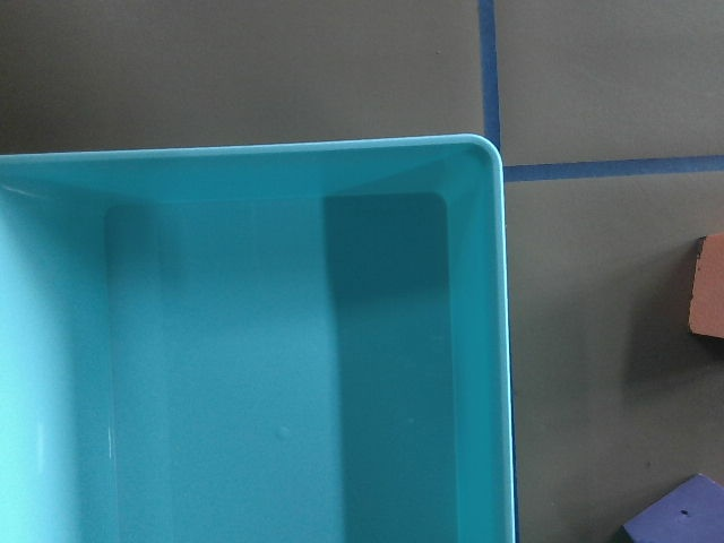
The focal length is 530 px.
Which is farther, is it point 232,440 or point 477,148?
point 232,440

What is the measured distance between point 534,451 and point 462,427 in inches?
2.02

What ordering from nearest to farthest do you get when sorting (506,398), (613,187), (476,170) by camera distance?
(506,398)
(476,170)
(613,187)

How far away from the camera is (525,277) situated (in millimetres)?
335

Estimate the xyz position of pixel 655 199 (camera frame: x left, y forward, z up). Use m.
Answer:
(-0.185, 0.332, 0.047)

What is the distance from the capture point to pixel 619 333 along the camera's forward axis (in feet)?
1.097

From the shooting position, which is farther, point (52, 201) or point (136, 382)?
point (136, 382)

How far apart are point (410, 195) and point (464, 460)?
16.9 centimetres

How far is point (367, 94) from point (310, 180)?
3.22 inches

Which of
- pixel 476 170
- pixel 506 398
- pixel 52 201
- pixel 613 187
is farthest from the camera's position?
pixel 613 187

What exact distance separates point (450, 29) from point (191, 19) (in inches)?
6.56

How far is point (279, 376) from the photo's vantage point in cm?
33.9

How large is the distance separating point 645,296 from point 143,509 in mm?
351

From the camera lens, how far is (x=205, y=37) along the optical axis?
0.339m

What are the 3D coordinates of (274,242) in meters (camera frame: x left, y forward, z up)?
(0.057, 0.338, 0.021)

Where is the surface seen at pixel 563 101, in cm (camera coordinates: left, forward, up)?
(-12.8, 33.3, 11.0)

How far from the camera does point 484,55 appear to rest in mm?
334

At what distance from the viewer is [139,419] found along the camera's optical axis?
34.2cm

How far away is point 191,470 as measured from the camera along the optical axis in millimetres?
342

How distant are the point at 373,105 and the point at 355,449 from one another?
221 mm

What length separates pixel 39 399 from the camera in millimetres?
287

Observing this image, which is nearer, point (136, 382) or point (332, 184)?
point (332, 184)

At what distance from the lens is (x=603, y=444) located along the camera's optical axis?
0.336m
